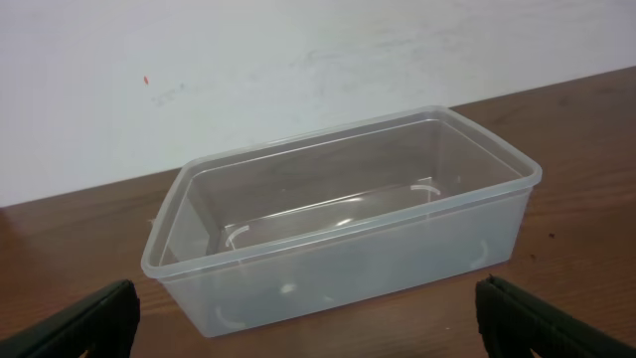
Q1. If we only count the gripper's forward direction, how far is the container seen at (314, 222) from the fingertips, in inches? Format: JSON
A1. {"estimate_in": 10.5}

